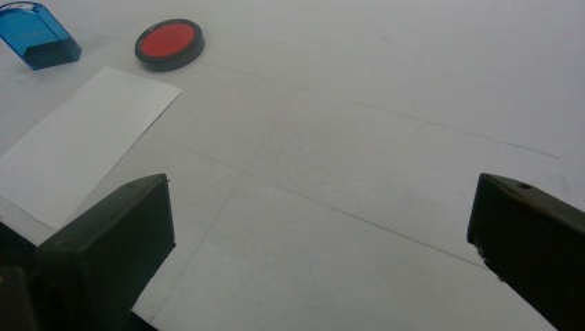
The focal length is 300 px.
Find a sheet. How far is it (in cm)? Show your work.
Location: (82, 139)
Edges: (18, 206), (135, 74)
Apparent span = √((135 - 18)² + (206 - 74)²) = 176 px
Actual span ≈ 14.7 cm
Distance from the camera = focal length · actual span / apparent span = 300 · 14.7 / 176 = 25.1 cm
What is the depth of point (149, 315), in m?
0.172
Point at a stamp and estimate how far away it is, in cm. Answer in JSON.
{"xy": [36, 36], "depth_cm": 29.2}
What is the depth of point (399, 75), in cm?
25.2
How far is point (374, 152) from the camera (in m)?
0.213
